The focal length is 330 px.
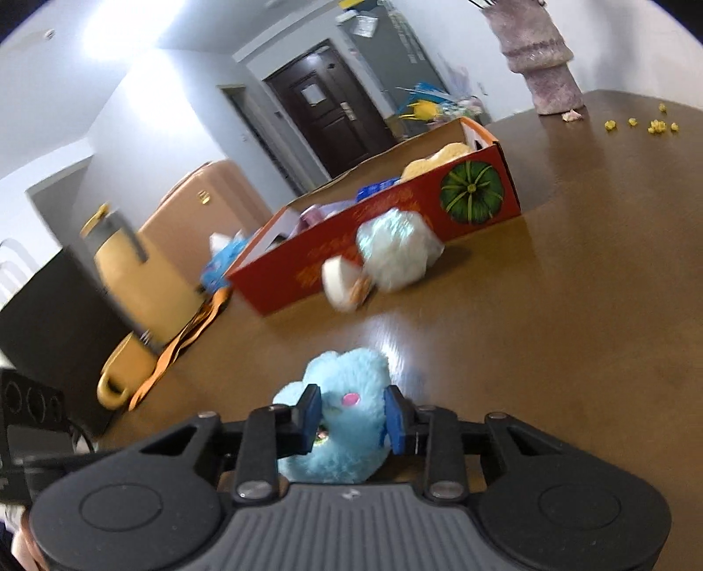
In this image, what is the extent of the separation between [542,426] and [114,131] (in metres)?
3.885

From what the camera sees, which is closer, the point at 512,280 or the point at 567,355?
the point at 567,355

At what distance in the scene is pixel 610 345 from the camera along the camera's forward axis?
5.03 inches

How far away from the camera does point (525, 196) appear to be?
277 millimetres

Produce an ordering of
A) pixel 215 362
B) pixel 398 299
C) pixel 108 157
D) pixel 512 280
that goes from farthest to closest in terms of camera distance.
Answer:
pixel 108 157, pixel 215 362, pixel 398 299, pixel 512 280

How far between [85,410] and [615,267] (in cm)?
76.7

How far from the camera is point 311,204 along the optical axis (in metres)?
0.517

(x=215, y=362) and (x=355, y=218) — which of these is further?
(x=215, y=362)

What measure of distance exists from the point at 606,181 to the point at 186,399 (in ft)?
1.687

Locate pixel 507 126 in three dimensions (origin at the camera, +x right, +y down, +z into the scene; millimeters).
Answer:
(294, -364, 494)

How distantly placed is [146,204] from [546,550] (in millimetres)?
3719

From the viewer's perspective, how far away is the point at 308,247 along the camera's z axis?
1.038 ft

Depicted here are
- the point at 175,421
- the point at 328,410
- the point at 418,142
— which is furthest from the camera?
the point at 418,142

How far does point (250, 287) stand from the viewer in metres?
0.366

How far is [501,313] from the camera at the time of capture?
0.191 m

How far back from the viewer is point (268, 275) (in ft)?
1.146

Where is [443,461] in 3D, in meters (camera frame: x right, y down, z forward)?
(0.020, 0.032, 0.066)

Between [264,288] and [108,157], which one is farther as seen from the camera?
[108,157]

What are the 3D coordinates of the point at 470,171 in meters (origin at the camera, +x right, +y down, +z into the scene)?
(0.097, -0.120, 0.239)

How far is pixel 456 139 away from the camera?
15.96 inches

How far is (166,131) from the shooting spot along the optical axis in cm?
232.2

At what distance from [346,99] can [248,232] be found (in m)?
4.355

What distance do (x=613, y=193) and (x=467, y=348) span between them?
0.204 metres
